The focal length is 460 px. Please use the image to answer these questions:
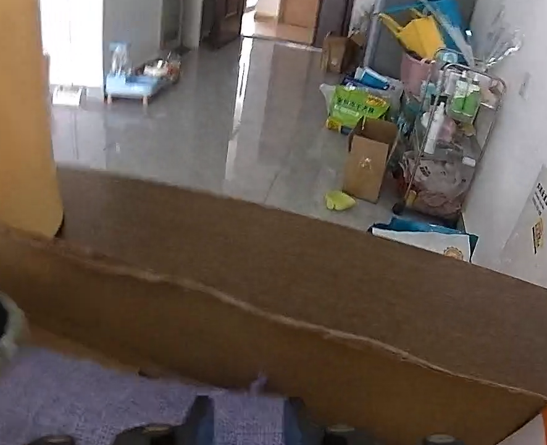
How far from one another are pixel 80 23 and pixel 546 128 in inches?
94.88

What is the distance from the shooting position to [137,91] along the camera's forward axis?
2.604 meters

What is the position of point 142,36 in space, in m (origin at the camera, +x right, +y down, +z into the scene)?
(-0.867, -1.305, 2.890)

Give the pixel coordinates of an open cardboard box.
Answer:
(248, 306)

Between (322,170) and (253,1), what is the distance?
9.750 ft

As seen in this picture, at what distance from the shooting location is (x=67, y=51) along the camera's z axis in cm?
246.5

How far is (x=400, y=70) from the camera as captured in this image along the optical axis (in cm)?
253.1

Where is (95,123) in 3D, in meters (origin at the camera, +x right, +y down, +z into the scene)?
(-0.979, -0.581, 2.405)

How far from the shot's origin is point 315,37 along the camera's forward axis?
422.6cm

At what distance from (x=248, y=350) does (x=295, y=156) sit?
7.056 feet

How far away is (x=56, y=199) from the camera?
29.4 cm

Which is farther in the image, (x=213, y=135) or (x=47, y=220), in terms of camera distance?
(x=213, y=135)

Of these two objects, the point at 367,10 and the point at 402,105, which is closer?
the point at 402,105

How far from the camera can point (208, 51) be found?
3.771 metres

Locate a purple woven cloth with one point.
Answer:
[75, 396]

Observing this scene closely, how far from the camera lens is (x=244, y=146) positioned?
7.655 ft

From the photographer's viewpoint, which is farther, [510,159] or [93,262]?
[510,159]

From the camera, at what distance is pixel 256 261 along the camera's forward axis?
323 millimetres

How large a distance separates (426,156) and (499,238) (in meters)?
0.559
